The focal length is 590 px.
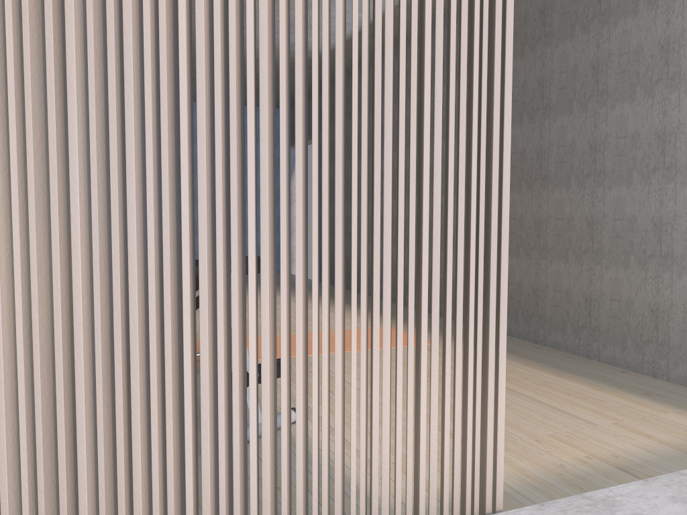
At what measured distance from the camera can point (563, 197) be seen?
13.4 ft

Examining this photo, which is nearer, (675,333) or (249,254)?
(249,254)

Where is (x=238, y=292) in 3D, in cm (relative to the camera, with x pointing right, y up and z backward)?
(-19, -7, -110)

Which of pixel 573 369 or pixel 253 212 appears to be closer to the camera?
pixel 253 212

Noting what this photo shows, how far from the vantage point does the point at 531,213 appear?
438 cm

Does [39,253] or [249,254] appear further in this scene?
[249,254]

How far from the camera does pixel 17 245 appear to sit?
3.13ft

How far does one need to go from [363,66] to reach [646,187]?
2.88 metres

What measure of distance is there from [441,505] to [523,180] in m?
3.49

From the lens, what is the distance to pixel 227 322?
3.67ft

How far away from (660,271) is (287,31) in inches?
119

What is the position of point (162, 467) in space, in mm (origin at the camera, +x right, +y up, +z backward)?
(-329, -381, -1079)

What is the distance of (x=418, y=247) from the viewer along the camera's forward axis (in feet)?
4.20

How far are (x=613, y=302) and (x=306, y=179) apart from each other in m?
3.11

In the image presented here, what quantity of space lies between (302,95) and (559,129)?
3416mm

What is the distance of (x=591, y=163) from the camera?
3.85m

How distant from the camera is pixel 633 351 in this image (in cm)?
358

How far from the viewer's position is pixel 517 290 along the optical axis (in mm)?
4545

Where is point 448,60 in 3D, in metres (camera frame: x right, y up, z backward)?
(0.22, 0.42, -1.27)

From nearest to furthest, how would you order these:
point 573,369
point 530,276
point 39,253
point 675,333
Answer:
point 39,253
point 675,333
point 573,369
point 530,276

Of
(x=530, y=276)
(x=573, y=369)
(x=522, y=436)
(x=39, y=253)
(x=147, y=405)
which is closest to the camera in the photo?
(x=39, y=253)

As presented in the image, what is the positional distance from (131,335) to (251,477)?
1.17 feet

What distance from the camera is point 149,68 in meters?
1.01
